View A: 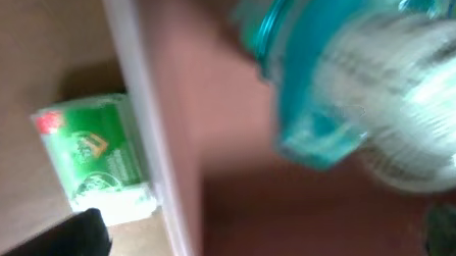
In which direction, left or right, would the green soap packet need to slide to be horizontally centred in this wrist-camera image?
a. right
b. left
a.
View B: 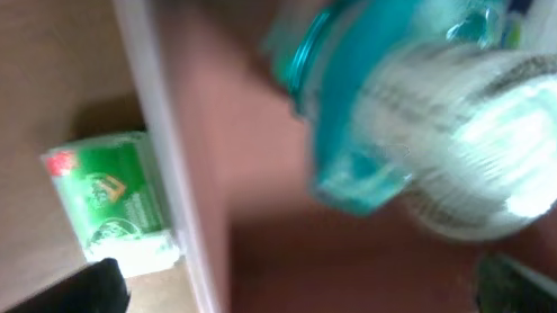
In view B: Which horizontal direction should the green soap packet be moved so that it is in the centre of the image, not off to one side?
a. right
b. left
a.
